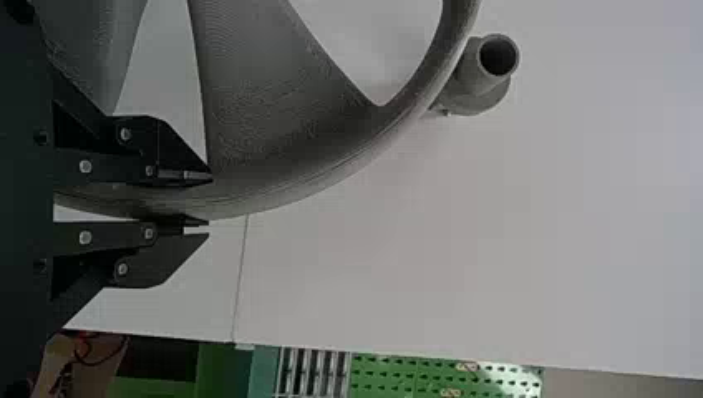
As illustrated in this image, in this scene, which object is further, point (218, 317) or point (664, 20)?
point (664, 20)

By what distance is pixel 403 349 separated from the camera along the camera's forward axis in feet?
1.294

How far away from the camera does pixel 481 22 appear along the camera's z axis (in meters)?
0.409

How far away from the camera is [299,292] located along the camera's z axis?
383mm

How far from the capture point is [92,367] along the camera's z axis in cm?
77.6

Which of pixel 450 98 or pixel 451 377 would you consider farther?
pixel 451 377

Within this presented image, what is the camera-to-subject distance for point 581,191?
421 mm

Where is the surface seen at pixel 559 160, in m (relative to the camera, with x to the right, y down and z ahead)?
(0.243, -0.050, 0.419)

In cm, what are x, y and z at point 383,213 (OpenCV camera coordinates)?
(3.4, 1.2, 39.5)

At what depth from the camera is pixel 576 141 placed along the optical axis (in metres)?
0.421

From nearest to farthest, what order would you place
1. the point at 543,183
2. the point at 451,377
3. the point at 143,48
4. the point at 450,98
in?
the point at 450,98 → the point at 143,48 → the point at 543,183 → the point at 451,377

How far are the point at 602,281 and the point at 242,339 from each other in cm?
41.9

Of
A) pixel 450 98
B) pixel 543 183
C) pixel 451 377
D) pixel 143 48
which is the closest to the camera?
pixel 450 98

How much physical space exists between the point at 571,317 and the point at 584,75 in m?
0.288

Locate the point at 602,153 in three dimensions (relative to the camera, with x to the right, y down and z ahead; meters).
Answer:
(0.299, -0.059, 0.425)

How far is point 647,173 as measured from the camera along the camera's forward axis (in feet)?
1.414

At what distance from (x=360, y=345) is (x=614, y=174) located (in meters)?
0.362

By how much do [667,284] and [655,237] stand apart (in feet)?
0.192

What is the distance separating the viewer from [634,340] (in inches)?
16.73

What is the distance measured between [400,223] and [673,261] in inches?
13.62

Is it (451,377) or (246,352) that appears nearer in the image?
(246,352)

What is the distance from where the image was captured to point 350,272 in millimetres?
390
